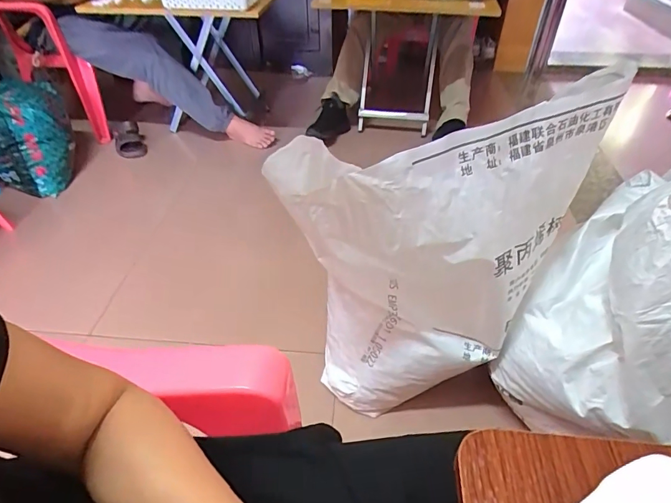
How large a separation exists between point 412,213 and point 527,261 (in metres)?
0.210

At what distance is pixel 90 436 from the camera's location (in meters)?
0.264

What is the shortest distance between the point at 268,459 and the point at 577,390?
1.619 ft

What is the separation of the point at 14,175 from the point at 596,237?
1620 mm

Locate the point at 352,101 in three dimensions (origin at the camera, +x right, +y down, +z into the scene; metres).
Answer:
(0.071, -0.629, 1.775)

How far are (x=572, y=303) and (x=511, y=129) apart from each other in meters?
0.316

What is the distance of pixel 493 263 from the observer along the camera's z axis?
57.8 cm

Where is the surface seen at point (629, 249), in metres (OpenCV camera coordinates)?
(0.379, -0.003, 0.546)

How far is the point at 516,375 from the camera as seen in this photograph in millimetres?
735

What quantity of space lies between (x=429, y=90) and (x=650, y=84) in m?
1.427

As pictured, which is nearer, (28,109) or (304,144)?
(304,144)

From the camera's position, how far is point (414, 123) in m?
1.759

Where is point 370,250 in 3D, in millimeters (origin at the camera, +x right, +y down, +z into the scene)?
(49, -1, 596)

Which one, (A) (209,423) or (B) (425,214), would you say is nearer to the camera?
(A) (209,423)

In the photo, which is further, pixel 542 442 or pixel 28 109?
pixel 28 109

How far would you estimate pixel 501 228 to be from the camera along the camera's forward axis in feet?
1.843

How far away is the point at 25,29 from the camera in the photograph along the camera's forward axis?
146.2 cm

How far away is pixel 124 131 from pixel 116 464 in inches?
63.23

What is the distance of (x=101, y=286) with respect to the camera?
185.9cm

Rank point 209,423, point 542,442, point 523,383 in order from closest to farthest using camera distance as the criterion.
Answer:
point 542,442, point 209,423, point 523,383

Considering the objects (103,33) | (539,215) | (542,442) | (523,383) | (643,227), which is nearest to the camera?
(542,442)

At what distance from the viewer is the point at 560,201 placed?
1.975ft

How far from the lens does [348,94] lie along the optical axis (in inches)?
69.46
